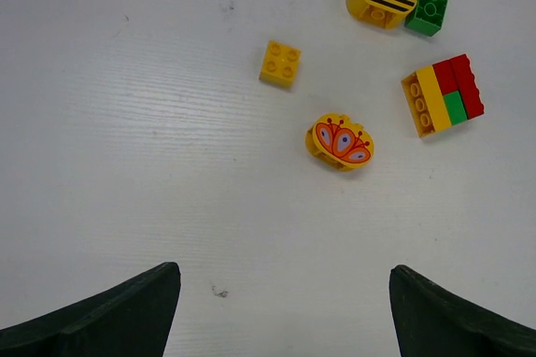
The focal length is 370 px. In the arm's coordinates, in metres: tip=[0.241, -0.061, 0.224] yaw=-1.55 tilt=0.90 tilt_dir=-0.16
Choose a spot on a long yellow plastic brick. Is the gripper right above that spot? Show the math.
Long yellow plastic brick: at (426, 75)
Spot straight below the gripper: (241, 246)
Offset right in the picture ≈ 0.175 m
Offset up in the picture ≈ 0.167 m
Picture right, in the arm's axes = (cos(yaw), sin(yaw)) = (cos(-1.55), sin(-1.55)) = (0.021, -1.000)
Picture up, in the arm's axes = (-sin(yaw), cos(yaw)) = (1.000, 0.021)
Move = offset right × picture right + offset up × picture up = 0.175 × (0.021, -1.000) + 0.167 × (1.000, 0.021) = (0.171, -0.171) m
Goal = tip + move = (0.241, -0.061) + (0.171, -0.171) = (0.412, -0.232) m
Distance to move = √(0.171² + (-0.171)²) = 0.242 m
Lined up (within 0.02 m)? 0.242 ≥ 0.02, so no
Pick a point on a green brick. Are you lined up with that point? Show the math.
Green brick: at (453, 102)
Spot straight below the gripper: (241, 246)
Offset right in the picture ≈ 0.204 m
Offset up in the picture ≈ 0.143 m
Picture right, in the arm's axes = (cos(yaw), sin(yaw)) = (cos(-1.55), sin(-1.55)) = (0.021, -1.000)
Picture up, in the arm's axes = (-sin(yaw), cos(yaw)) = (1.000, 0.021)
Move = offset right × picture right + offset up × picture up = 0.204 × (0.021, -1.000) + 0.143 × (1.000, 0.021) = (0.147, -0.201) m
Goal = tip + move = (0.241, -0.061) + (0.147, -0.201) = (0.388, -0.262) m
Distance to move = √(0.147² + (-0.201)²) = 0.249 m
Lined up (within 0.02 m)? 0.249 ≥ 0.02, so no
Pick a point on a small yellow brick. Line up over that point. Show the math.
Small yellow brick: at (281, 60)
Spot straight below the gripper: (241, 246)
Offset right in the picture ≈ 0.034 m
Offset up in the picture ≈ 0.172 m
Picture right, in the arm's axes = (cos(yaw), sin(yaw)) = (cos(-1.55), sin(-1.55)) = (0.021, -1.000)
Picture up, in the arm's axes = (-sin(yaw), cos(yaw)) = (1.000, 0.021)
Move = offset right × picture right + offset up × picture up = 0.034 × (0.021, -1.000) + 0.172 × (1.000, 0.021) = (0.173, -0.030) m
Goal = tip + move = (0.241, -0.061) + (0.173, -0.030) = (0.414, -0.091) m
Distance to move = √(0.173² + (-0.030)²) = 0.176 m
Already lined up (within 0.02 m)? 0.176 ≥ 0.02, so no
